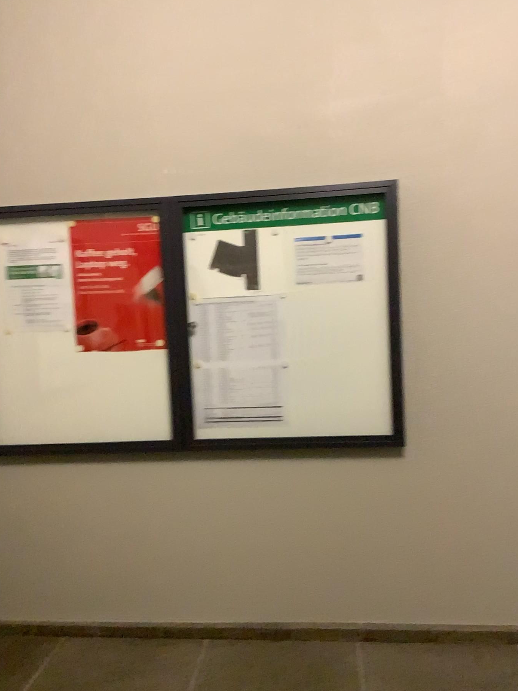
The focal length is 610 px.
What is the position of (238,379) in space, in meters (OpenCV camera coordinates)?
(-0.09, 0.15, 2.70)

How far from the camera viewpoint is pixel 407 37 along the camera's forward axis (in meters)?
2.52

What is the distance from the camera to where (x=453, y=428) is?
263cm

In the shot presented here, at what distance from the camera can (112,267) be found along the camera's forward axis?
2.73m

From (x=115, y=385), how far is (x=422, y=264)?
1.45 meters

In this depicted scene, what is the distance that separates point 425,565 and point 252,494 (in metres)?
0.82

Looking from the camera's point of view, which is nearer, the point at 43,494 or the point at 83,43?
the point at 83,43

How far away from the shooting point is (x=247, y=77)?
8.54 ft

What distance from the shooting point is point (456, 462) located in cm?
264

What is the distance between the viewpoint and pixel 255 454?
2.73 meters

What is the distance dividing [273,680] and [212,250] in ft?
5.87

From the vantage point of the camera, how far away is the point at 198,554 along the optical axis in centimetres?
278

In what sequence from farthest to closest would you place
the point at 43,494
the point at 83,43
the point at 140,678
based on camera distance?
the point at 43,494 > the point at 83,43 > the point at 140,678

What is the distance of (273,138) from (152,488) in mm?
1646

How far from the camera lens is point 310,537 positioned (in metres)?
2.73

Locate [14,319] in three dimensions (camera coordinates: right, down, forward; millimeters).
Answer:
(-1120, -121, 2792)

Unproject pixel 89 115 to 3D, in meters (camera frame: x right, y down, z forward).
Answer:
(-0.75, -1.02, 2.68)

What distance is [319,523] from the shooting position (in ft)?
8.94

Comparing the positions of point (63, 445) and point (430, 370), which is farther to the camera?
point (63, 445)

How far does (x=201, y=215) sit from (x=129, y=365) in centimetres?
74

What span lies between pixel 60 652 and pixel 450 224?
251cm

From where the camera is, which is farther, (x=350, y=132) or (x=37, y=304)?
(x=37, y=304)

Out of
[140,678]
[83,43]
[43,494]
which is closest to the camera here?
[140,678]
